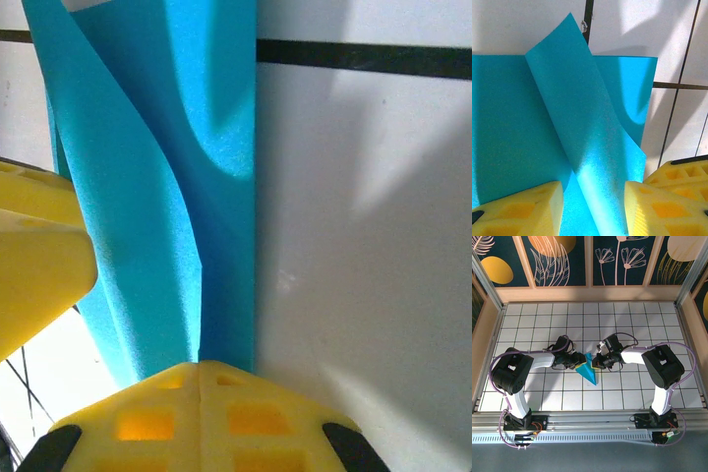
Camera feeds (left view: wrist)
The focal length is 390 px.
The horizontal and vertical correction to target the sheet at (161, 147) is 0.009 meters left and 0.050 meters up.
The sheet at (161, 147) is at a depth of 0.093 meters.
